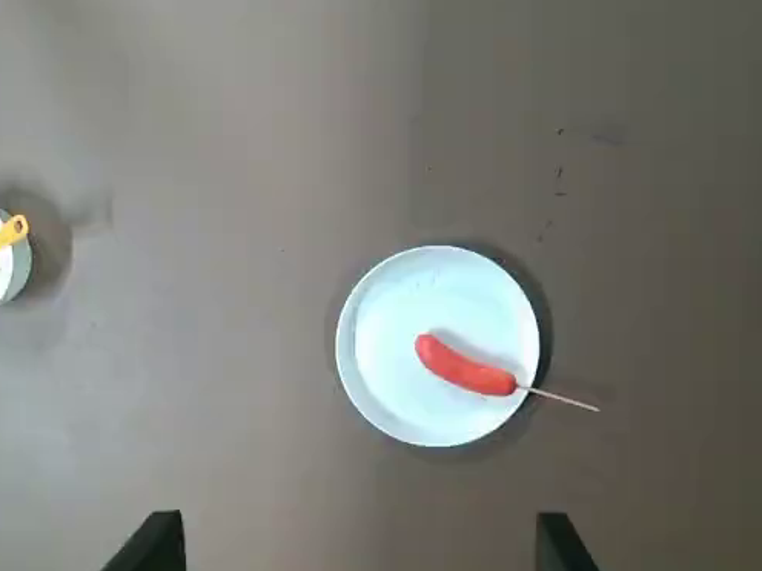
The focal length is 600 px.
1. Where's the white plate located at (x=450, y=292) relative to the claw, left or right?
right
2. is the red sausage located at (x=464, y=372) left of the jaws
nope
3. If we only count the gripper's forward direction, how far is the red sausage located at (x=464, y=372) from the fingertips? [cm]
37.0 cm
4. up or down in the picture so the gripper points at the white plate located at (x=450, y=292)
up
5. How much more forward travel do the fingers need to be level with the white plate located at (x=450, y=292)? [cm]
39.5 cm
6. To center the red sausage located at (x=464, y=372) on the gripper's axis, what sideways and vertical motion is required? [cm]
6.7 cm to the right, 4.4 cm down
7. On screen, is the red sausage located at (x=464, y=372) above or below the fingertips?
above
